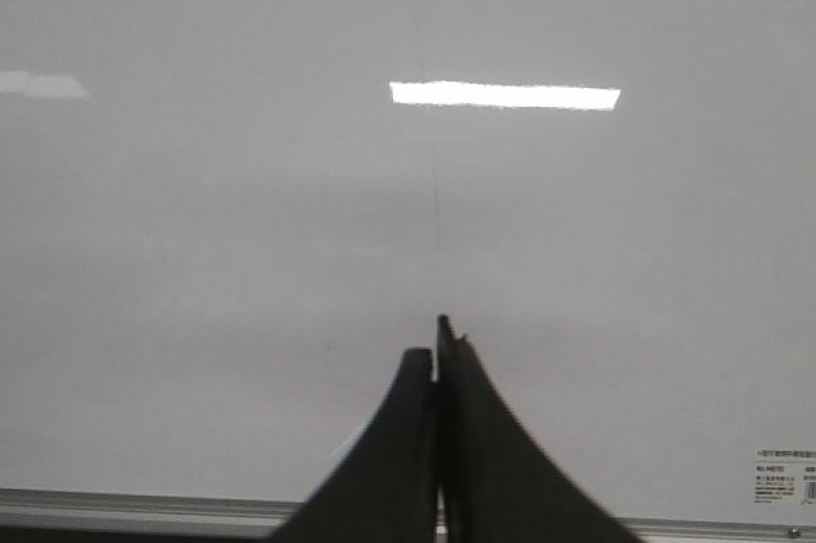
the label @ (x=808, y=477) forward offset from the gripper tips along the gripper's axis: 16.6 cm
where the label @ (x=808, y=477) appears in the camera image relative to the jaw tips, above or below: below
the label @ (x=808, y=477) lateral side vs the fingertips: right
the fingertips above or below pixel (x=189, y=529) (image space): above
